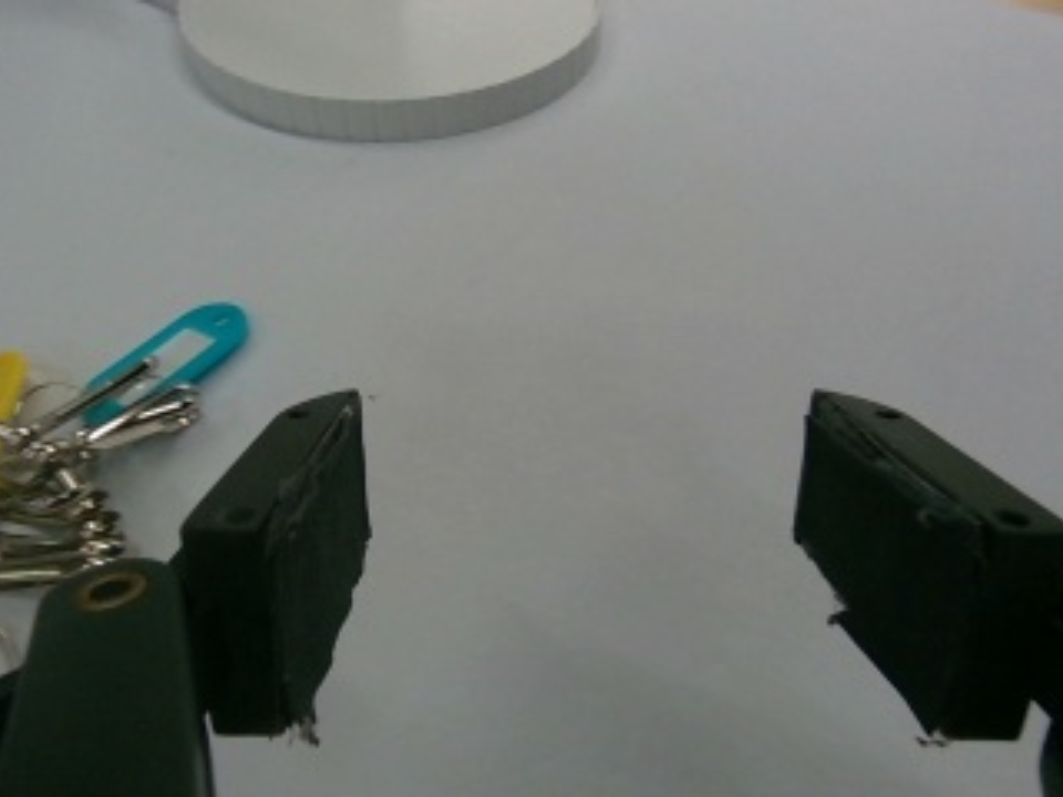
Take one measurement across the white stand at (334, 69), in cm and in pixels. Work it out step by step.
Actual span ≈ 14.6 cm
Edges: (194, 69), (586, 69)
Span in the image = 586 - 194 = 392 px
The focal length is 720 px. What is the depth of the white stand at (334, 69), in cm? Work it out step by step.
Distance from the camera = focal length × actual span / span in the image = 720 × 14.6 / 392 = 26.8 cm
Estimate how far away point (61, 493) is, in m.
0.152
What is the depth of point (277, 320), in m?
0.201
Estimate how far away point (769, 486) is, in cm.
17.3
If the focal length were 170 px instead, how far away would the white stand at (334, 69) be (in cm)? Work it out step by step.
Distance from the camera = focal length × actual span / span in the image = 170 × 14.6 / 392 = 6.3 cm
